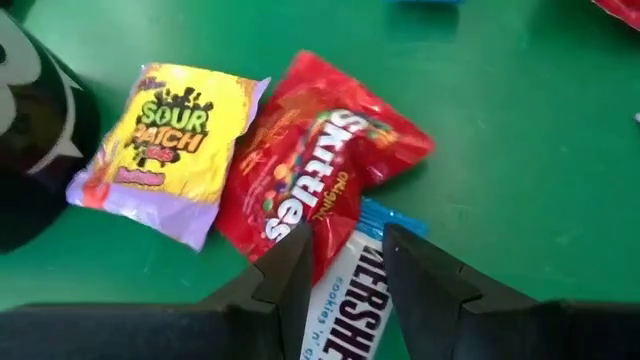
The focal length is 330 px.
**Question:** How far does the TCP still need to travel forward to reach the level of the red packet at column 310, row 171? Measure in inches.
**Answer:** 0.7 inches

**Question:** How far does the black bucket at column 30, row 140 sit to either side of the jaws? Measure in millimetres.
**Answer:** left: 126 millimetres

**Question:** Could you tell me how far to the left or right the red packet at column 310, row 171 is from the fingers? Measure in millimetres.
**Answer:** left: 15 millimetres

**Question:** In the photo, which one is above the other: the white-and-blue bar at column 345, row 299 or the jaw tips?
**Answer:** the jaw tips

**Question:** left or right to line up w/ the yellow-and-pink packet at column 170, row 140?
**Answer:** left

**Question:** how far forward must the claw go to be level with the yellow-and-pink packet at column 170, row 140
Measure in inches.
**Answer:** 1.7 inches

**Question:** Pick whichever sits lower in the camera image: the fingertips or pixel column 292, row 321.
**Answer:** pixel column 292, row 321

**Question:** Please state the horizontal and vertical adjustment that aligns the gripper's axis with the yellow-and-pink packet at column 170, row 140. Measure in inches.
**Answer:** left: 3.1 inches / up: 1.0 inches

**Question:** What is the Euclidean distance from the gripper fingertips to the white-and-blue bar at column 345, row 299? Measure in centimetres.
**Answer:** 2.1 centimetres

